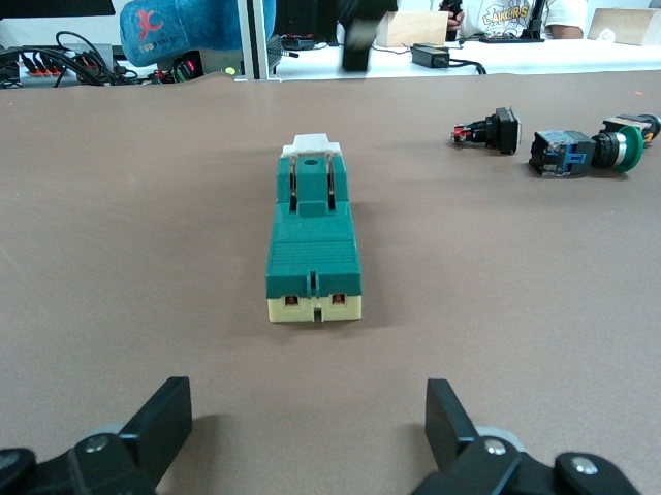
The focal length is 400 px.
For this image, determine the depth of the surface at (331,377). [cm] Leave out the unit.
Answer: 16.4
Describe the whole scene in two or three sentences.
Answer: A green device with a white top end and a cream bottom end sits near the middle of a brown work surface, with black gripper fingers reaching in from the bottom corners. To the right lie some small electrical parts, including one with a round green end. In the background are white tables with cables, boxes and other equipment, and part of a person in a white shirt.
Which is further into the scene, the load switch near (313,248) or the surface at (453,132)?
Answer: surface at (453,132)
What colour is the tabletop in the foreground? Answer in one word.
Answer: Brown
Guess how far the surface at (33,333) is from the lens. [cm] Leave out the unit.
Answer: 18.8
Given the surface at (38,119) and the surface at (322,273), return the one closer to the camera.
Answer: surface at (322,273)
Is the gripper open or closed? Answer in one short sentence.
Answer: The gripper is open.
